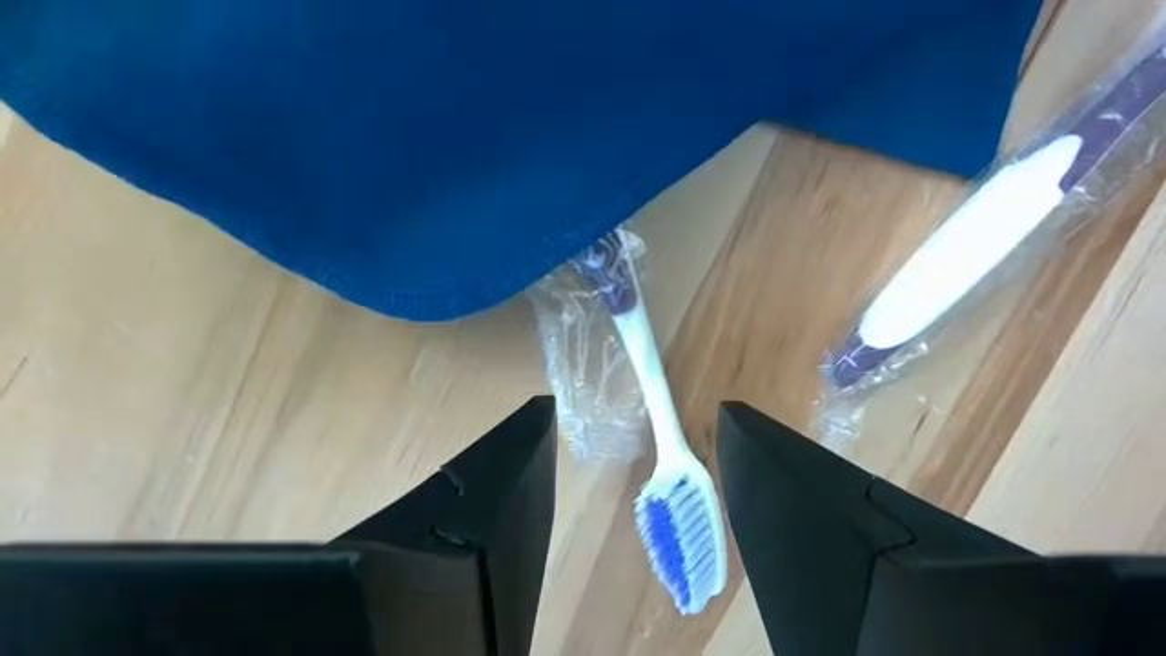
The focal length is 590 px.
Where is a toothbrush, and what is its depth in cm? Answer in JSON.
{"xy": [997, 217], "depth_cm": 12.5}
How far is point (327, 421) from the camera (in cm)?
12.5
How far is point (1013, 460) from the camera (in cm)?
14.4
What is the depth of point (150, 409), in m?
0.121
